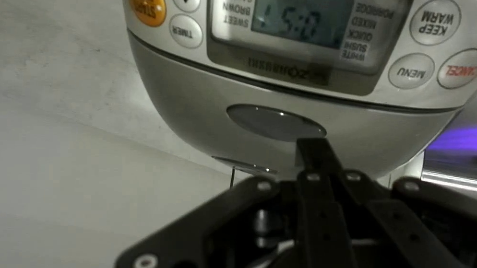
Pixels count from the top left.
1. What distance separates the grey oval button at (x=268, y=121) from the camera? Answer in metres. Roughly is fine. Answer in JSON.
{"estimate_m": 0.21}
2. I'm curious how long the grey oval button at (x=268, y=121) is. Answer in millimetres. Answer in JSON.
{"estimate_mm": 60}
